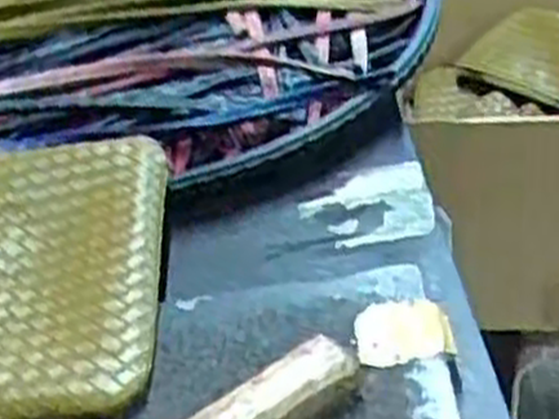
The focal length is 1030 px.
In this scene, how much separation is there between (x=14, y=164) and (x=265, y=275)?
166mm

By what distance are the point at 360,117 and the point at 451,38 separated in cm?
52.8

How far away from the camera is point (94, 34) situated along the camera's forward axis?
0.76 m

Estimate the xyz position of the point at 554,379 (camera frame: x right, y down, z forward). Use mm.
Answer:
(378, 235, 1393)

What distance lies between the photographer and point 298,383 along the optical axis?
471 millimetres

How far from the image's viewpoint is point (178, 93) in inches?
27.67

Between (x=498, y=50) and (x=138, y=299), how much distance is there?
0.69m

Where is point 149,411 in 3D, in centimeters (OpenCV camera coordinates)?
(-6.1, 9.6, 49.9)

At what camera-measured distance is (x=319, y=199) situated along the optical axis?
64.5 cm

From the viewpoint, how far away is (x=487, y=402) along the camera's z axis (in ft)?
1.63

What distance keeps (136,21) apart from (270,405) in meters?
0.38

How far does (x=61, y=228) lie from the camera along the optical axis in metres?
0.60

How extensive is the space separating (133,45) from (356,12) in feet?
0.54

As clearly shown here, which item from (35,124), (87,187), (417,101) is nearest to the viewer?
(87,187)

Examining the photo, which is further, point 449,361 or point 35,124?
point 35,124

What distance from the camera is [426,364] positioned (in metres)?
0.49

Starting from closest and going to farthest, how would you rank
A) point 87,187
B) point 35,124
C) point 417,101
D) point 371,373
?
point 371,373
point 87,187
point 35,124
point 417,101

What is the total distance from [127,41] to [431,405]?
0.37 meters

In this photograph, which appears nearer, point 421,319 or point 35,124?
point 421,319

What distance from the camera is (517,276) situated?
3.065 feet

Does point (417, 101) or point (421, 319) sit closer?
point (421, 319)

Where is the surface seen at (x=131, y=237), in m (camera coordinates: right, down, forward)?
(-0.080, 0.015, 0.573)

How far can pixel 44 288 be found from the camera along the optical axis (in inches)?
22.15
